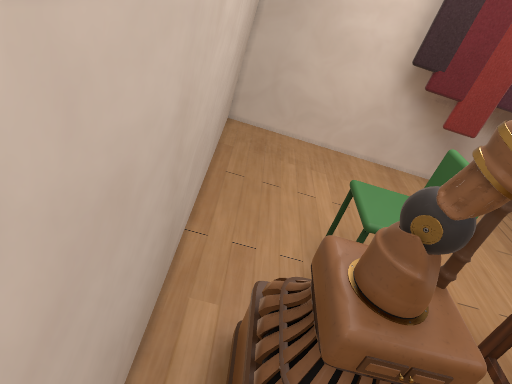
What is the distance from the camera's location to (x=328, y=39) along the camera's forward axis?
3.04 meters

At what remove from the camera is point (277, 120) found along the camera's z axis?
344.7cm

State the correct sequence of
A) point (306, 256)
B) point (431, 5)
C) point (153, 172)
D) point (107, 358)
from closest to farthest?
1. point (153, 172)
2. point (107, 358)
3. point (306, 256)
4. point (431, 5)

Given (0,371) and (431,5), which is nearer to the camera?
(0,371)

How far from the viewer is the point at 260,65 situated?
3.19m

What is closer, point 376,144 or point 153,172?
point 153,172

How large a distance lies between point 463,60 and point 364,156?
1.19m

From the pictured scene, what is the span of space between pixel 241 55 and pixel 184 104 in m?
2.06

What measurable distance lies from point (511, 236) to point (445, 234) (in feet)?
10.08

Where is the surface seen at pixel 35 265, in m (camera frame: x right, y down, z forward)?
(-0.185, 0.062, 0.295)

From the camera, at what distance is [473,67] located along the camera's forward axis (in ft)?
9.14

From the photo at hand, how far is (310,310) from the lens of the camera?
38.27 inches

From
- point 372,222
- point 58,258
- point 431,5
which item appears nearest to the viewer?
point 58,258

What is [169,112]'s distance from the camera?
65.5 cm

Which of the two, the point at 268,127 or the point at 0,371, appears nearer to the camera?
the point at 0,371

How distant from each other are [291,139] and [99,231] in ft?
10.30

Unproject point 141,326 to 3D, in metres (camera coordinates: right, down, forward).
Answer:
(-0.396, 0.465, 1.212)

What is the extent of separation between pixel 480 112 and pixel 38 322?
11.361 feet

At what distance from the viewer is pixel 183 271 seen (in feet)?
5.50

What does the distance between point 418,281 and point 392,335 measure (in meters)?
0.13

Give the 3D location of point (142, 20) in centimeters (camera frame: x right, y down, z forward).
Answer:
(-12.3, -18.5, 37.9)

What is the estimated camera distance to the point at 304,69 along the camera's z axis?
3181 mm

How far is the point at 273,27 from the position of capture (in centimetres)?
301.7
